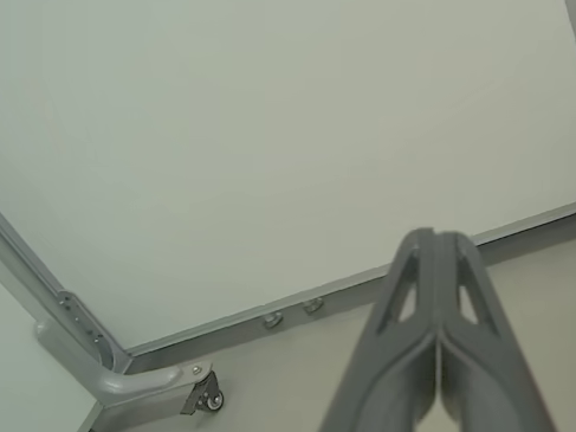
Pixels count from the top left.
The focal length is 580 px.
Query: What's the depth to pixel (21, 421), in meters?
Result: Pixel (21, 421) is at a depth of 0.933 meters.
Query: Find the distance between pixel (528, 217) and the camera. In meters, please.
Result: Seen from the camera, pixel (528, 217) lies at a depth of 0.863 meters.
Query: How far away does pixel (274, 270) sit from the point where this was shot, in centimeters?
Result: From the viewpoint of this photo, pixel (274, 270) is 101.6 centimeters away.
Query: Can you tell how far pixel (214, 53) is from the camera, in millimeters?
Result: The z-distance from the camera to pixel (214, 53) is 839 millimeters.
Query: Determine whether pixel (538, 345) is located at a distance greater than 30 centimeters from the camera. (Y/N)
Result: Y
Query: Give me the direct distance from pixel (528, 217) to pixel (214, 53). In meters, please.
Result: A string stretched from pixel (528, 217) to pixel (214, 53) would measure 0.527 meters.
